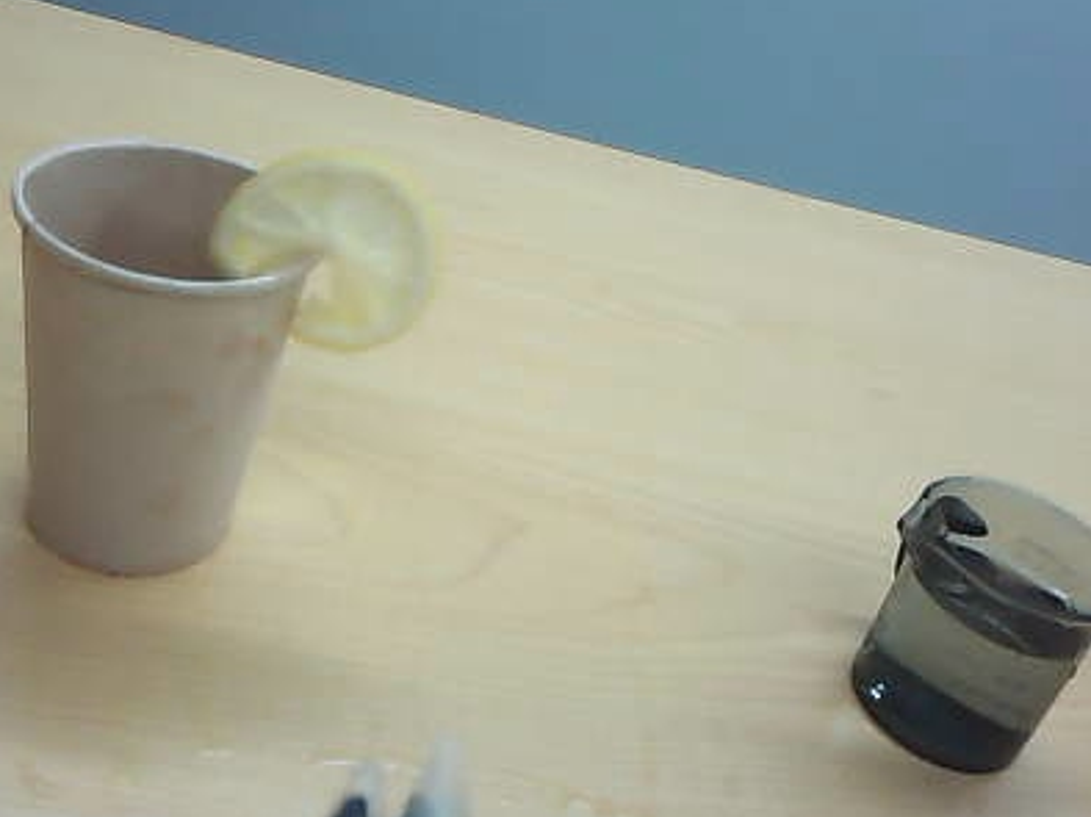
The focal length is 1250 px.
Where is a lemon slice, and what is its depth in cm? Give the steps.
Position in the image: (333, 206)
Edges: (259, 173), (416, 318)
Size in pixels = sqrt((416 - 259)**2 + (318 - 173)**2) = 214 px
True size ~ 5.2 cm
Distance from the camera = focal length * true size / size in pixels = 1250 * 5.2 / 214 = 30.4 cm
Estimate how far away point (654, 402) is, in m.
0.478
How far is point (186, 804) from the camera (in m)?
0.271
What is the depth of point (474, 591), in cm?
35.6
